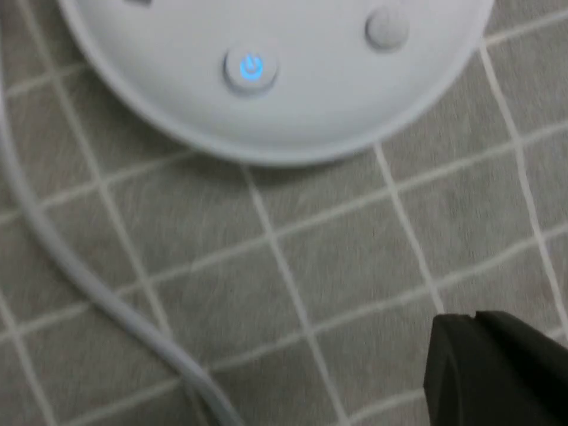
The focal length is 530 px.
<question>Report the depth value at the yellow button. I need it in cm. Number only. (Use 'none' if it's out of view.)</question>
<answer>none</answer>
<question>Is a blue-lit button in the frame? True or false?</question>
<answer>true</answer>
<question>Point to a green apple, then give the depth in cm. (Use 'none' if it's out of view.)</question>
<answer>none</answer>
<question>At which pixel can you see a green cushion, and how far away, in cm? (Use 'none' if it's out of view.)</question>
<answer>none</answer>
